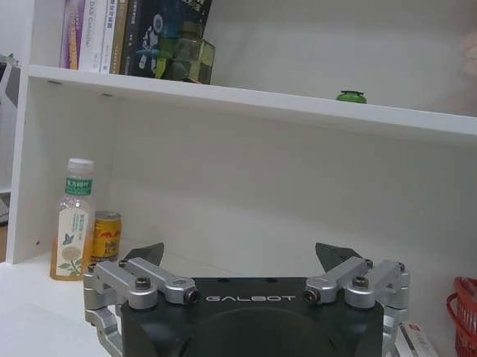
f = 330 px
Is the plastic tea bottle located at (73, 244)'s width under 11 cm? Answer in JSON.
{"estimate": true}
